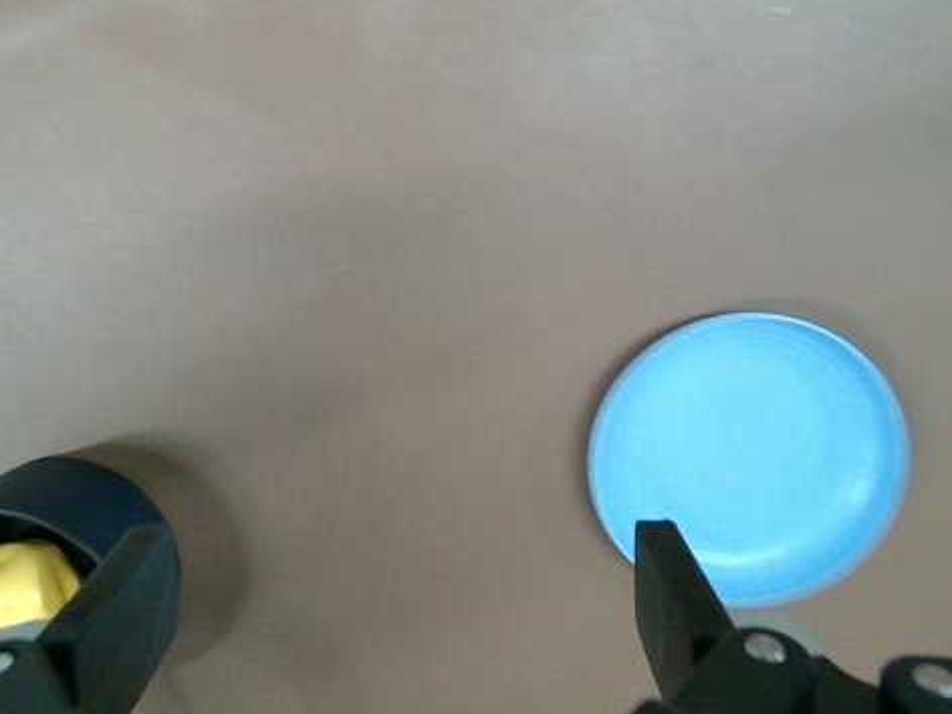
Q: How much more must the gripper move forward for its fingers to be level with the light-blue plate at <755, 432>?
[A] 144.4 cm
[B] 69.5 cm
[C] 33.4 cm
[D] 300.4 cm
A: C
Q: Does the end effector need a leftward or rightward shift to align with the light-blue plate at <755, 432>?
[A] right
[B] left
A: A
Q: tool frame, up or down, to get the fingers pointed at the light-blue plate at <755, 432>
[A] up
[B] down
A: B
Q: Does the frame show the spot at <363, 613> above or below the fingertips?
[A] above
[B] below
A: B
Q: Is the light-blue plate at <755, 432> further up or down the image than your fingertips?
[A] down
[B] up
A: B
